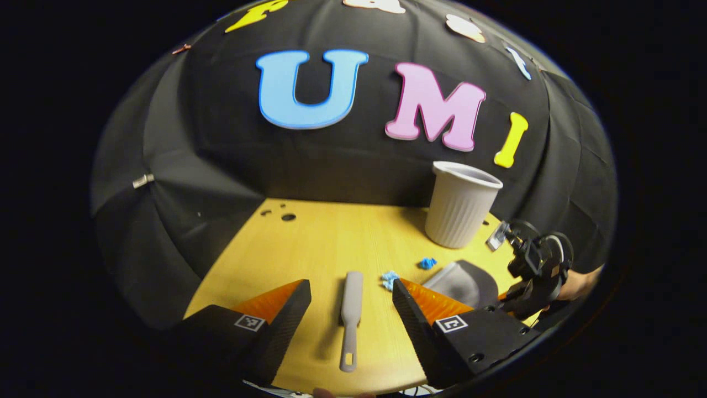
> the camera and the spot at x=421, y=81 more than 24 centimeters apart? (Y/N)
Y
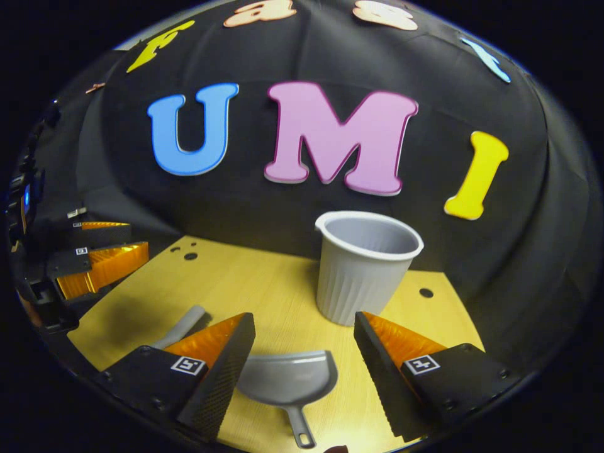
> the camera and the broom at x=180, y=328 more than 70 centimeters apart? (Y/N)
N
